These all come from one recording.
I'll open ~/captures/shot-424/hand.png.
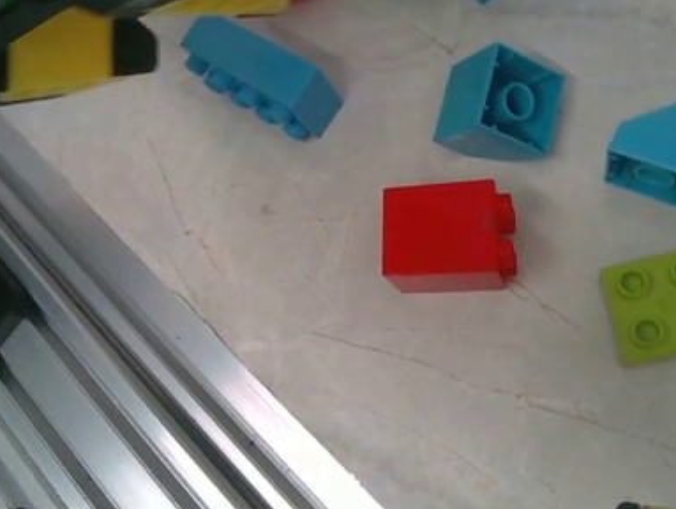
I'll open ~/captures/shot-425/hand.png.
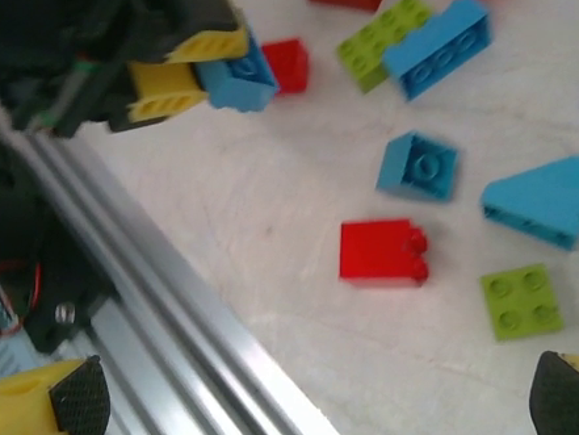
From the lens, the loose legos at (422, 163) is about 289 mm away.
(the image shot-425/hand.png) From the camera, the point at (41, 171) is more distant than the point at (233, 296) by 111 mm.
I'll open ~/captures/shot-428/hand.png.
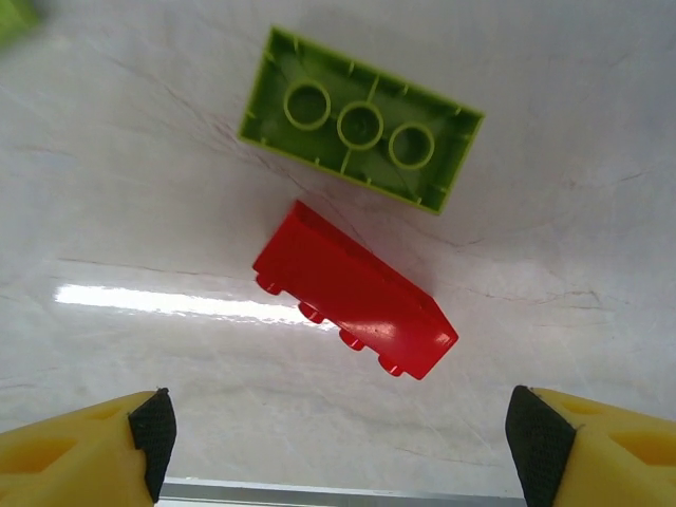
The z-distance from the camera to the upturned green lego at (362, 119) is 122 mm.
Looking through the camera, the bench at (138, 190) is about 141 mm away.
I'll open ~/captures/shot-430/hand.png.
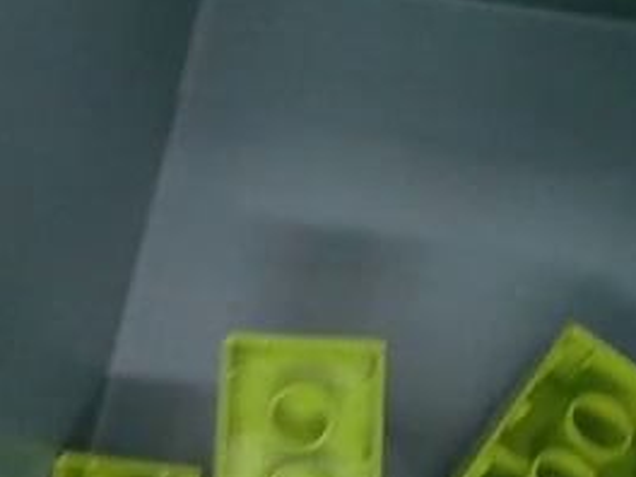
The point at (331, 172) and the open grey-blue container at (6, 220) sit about 100 mm from each other.
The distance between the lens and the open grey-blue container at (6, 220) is 147 mm.
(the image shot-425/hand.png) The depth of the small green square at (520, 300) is 245 mm.
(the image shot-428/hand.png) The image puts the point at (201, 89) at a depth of 133 mm.
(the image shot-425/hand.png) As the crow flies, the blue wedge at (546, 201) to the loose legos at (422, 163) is 72 mm.
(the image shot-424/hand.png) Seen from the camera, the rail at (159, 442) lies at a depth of 283 mm.
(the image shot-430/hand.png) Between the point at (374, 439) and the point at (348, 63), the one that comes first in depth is the point at (374, 439).
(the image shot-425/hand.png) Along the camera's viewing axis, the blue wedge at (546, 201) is 242 mm out.
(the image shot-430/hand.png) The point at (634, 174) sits 231 mm from the camera.
